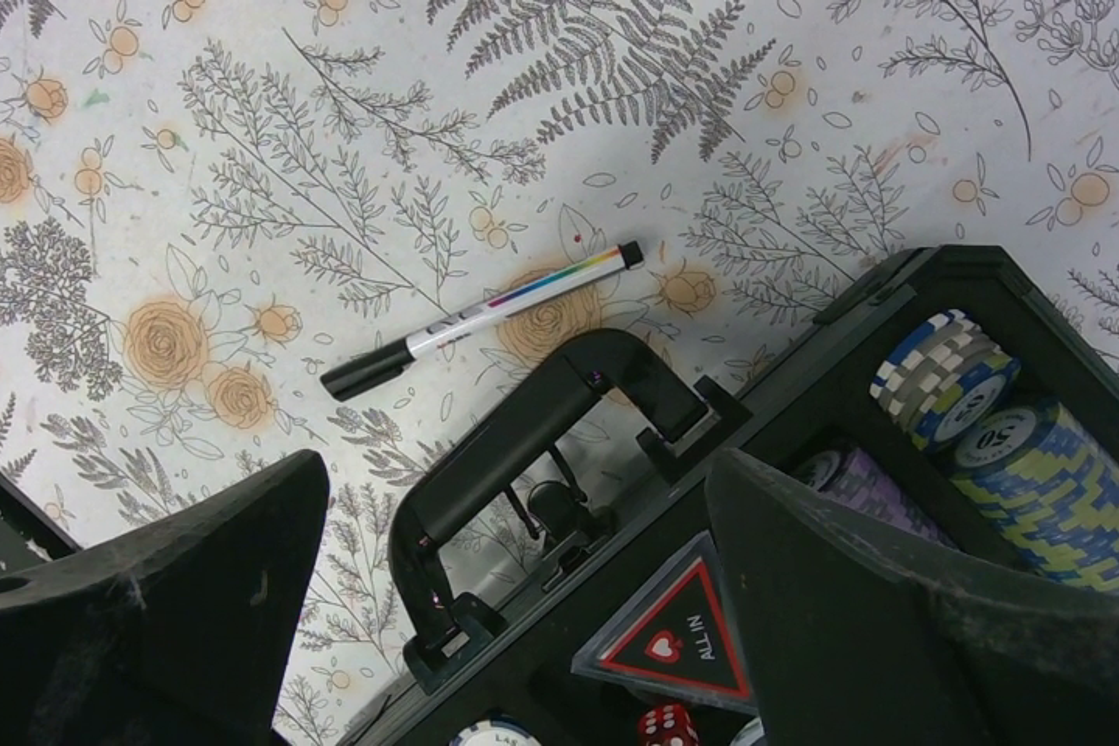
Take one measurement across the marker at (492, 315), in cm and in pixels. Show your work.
Actual size ≈ 13.8 cm
Edge pixels: (326, 389), (639, 250)
Size in the image = √((639 - 326)² + (389 - 250)²) = 342 px
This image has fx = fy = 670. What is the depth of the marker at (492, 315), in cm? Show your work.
Distance from the camera = focal length × actual size / size in the image = 670 × 13.8 / 342 = 27.0 cm
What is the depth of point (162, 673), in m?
0.083
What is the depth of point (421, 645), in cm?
25.6
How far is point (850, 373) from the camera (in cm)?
21.2
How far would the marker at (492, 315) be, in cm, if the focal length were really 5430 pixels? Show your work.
Distance from the camera = focal length × actual size / size in the image = 5430 × 13.8 / 342 = 219.1 cm
